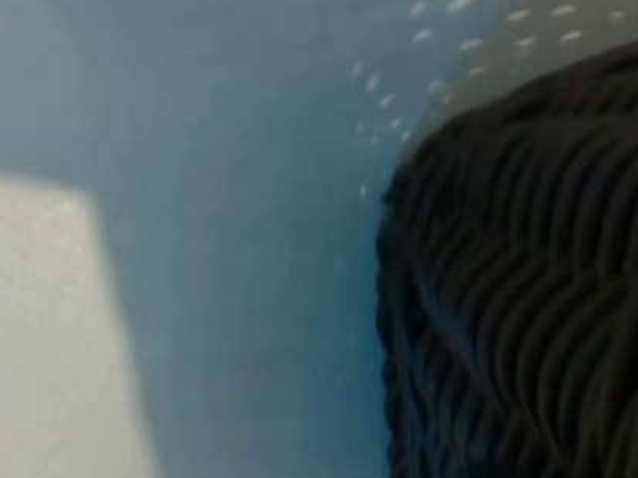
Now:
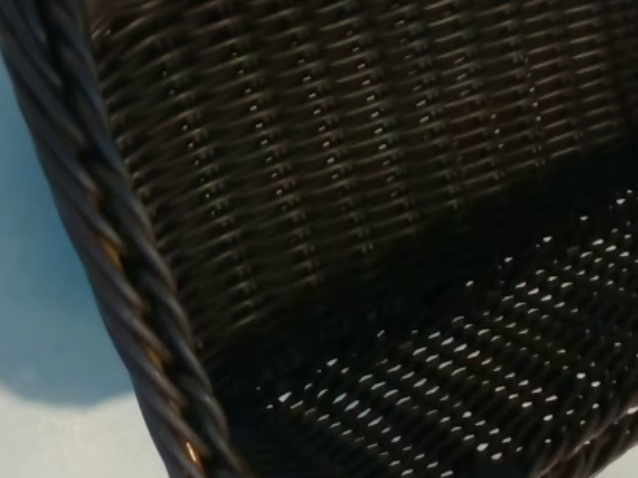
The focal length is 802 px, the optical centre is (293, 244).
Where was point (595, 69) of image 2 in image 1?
out of view
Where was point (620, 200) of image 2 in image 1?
out of view
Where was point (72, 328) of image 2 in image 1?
out of view
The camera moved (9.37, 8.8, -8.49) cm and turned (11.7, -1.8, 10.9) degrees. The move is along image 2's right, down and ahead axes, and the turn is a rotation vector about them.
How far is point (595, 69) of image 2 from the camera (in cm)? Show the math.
Match in image 1: out of view, so can't triangulate
Depth: about 35.0 cm
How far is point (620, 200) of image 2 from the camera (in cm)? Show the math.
Match in image 1: out of view, so can't triangulate
Depth: about 35.7 cm
